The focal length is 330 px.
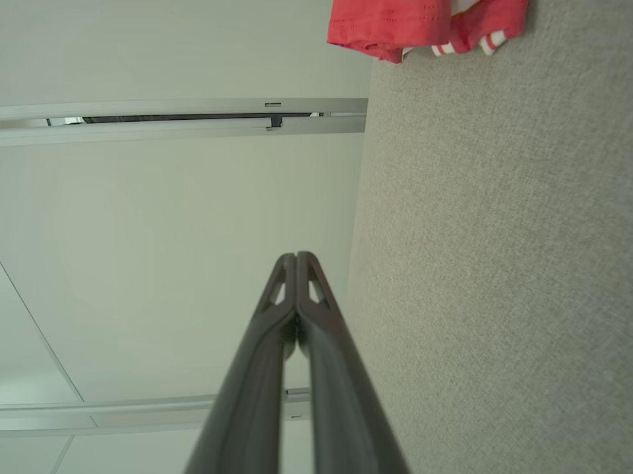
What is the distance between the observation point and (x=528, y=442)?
18.5cm

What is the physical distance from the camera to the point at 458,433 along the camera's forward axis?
245mm

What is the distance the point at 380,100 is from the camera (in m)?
0.369

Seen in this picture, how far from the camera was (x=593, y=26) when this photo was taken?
13.4 cm

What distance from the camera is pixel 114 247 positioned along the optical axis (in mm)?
812

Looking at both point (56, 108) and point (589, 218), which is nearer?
point (589, 218)

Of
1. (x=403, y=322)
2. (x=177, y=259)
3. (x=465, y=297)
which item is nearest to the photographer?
(x=465, y=297)

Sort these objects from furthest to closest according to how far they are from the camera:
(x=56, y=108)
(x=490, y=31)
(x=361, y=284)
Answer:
(x=56, y=108)
(x=361, y=284)
(x=490, y=31)

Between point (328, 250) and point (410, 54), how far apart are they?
2.194 ft

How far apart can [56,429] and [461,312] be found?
5.287ft

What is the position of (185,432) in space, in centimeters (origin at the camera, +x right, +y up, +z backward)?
(-50.8, -76.5, -121.1)

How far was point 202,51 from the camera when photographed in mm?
628

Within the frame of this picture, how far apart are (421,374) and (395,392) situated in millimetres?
74

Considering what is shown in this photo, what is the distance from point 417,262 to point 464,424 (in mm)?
123

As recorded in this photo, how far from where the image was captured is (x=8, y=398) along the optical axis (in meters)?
1.061

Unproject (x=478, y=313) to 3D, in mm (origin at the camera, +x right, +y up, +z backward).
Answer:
(102, -48, -215)

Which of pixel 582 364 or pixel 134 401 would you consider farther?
pixel 134 401

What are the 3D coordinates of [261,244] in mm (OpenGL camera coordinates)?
(-152, -20, -881)

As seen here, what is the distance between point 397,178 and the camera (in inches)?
12.53

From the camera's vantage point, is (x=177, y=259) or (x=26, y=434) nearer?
(x=177, y=259)

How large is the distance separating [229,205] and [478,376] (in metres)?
0.693

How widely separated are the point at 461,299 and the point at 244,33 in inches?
25.32

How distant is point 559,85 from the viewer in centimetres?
15.1
